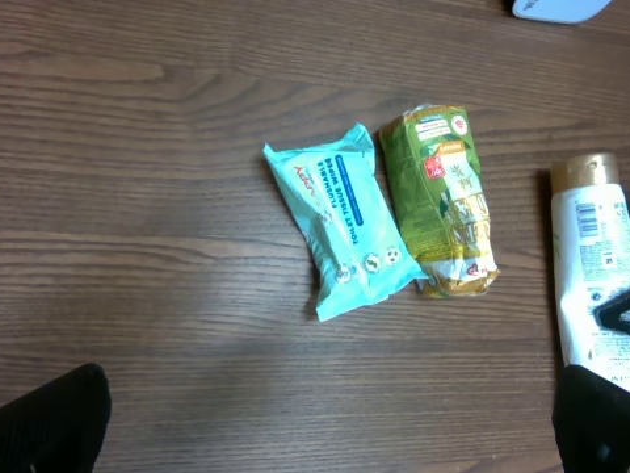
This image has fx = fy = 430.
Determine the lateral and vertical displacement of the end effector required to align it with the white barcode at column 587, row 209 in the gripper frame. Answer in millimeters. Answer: Right: 202 mm and down: 51 mm
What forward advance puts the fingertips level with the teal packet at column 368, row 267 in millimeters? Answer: 178 mm
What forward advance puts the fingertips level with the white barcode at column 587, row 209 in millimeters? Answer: 231 mm
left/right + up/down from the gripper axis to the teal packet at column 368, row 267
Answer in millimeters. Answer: Right: 30 mm and down: 71 mm
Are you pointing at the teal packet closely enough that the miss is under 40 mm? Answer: No
